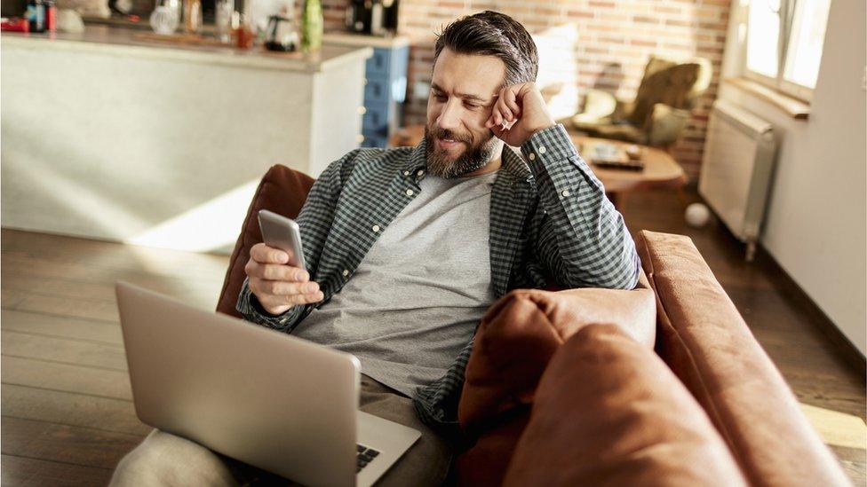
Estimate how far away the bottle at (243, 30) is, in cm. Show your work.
Edge pixels: (242, 15), (242, 49)
Real size ≈ 15.7 cm
Apparent size = 49 - 15 = 34 px
Focal length ≈ 850 px
Depth = focal length * real size / apparent size = 850 * 15.7 / 34 = 392.5 cm
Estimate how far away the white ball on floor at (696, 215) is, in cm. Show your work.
Edge pixels: (684, 215), (711, 215)
Real size ≈ 16.1 cm
Apparent size = 711 - 684 = 27 px
Depth = focal length * real size / apparent size = 850 * 16.1 / 27 = 506.9 cm
